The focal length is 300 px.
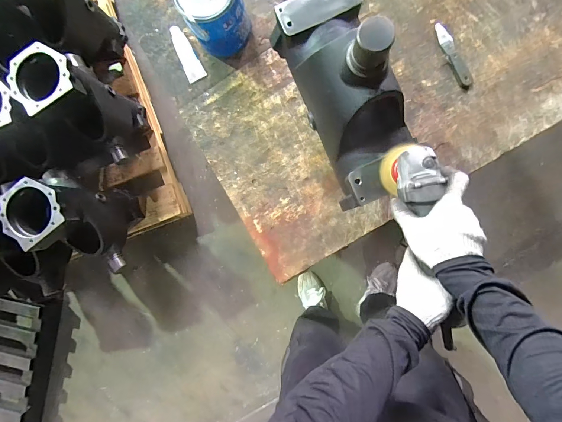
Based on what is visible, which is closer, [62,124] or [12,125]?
[12,125]

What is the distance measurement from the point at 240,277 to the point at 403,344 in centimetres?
105.1

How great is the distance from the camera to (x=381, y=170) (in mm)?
536

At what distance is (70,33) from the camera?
98.0 cm

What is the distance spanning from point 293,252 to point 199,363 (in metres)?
0.90

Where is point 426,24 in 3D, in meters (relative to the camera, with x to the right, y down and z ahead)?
(0.389, -0.495, 0.786)

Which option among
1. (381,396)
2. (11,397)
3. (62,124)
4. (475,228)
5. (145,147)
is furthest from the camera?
(11,397)

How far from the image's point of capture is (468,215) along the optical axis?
40.0cm

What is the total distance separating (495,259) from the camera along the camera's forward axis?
121.9cm

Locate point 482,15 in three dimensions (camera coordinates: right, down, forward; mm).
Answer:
(530, -515, 778)

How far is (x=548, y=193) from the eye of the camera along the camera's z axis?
1193 millimetres

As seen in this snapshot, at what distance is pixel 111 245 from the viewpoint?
1.06 meters

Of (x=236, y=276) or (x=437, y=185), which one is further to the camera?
(x=236, y=276)

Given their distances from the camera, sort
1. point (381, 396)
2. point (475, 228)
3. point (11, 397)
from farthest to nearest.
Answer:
point (11, 397) → point (475, 228) → point (381, 396)

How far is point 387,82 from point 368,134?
0.11 metres

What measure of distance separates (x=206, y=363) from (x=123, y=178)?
90.6 cm

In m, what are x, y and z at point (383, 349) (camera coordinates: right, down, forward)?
(0.127, 0.171, 0.366)

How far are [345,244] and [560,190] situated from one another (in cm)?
104.6

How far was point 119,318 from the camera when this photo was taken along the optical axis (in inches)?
55.63

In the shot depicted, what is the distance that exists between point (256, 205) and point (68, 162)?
0.76m

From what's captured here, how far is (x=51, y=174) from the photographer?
994 millimetres

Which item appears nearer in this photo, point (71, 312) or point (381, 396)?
point (381, 396)

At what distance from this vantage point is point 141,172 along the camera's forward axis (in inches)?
48.03
